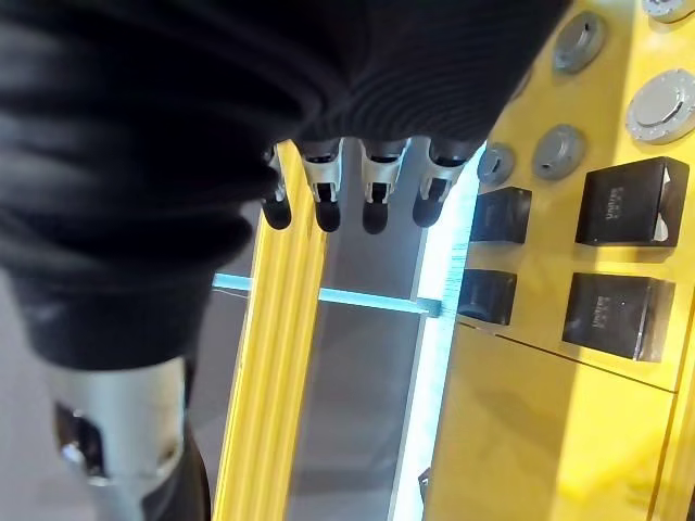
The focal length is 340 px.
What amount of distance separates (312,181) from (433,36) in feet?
0.346

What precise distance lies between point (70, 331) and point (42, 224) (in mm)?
19

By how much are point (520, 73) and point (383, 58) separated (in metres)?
0.033

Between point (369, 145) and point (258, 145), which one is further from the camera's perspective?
point (369, 145)

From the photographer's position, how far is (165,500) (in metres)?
0.098

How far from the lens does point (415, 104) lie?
0.079 metres

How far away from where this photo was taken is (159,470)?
82 mm

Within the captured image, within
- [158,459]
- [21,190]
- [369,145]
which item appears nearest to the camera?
[21,190]

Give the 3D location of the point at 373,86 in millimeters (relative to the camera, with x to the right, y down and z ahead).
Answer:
(9, -40, 72)

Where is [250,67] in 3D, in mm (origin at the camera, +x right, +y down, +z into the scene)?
(-13, -33, 54)

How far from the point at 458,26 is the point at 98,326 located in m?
0.083

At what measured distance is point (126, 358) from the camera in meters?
0.064

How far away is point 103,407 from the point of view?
6.8cm

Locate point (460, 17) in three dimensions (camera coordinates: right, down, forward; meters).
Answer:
(0.023, -0.046, 0.061)

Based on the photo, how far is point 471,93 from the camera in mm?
78

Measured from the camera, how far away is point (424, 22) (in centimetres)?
6.1

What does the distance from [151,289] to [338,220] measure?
5.73 inches

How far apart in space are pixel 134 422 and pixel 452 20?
0.099 meters

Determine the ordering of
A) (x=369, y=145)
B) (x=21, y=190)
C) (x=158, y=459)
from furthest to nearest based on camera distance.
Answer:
(x=369, y=145) > (x=158, y=459) > (x=21, y=190)

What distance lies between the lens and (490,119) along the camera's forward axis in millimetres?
91

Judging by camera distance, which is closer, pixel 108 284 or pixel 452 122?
pixel 108 284

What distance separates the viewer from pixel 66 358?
6.3 centimetres
